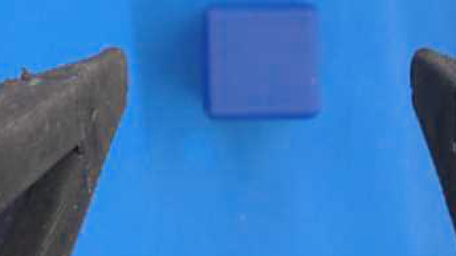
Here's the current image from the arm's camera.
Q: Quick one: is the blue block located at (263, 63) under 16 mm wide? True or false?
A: false
